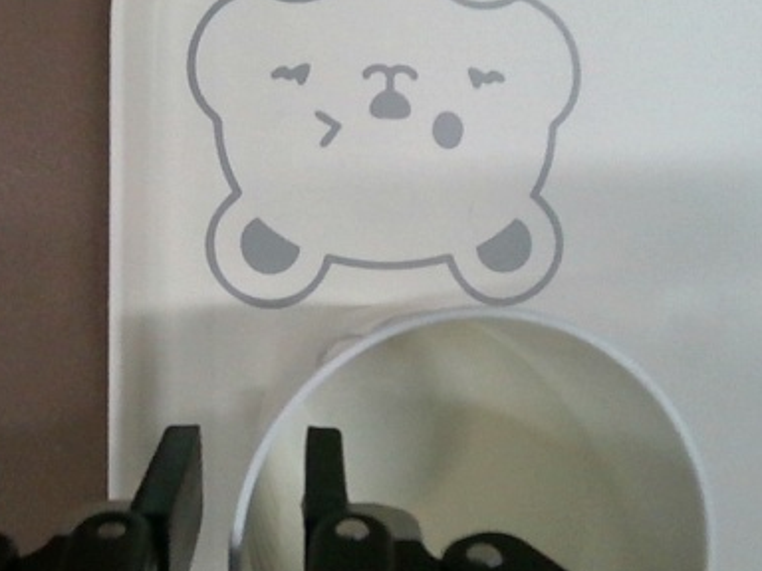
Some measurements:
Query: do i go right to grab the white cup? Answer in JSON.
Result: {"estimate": true}
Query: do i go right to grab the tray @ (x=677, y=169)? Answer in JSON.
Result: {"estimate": true}
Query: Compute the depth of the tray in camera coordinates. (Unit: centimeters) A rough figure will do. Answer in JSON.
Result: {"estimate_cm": 21}
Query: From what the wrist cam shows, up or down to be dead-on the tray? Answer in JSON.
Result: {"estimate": "up"}
